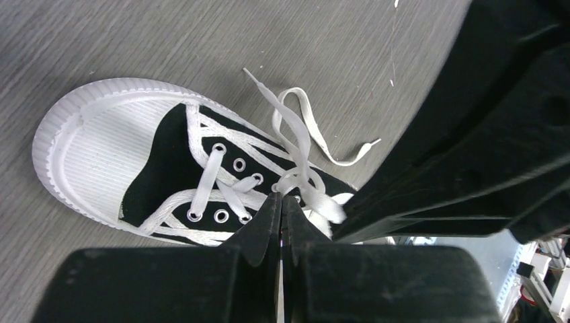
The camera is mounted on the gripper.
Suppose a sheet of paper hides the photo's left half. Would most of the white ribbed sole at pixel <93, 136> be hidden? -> Yes.
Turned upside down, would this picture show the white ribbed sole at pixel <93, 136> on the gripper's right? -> Yes.
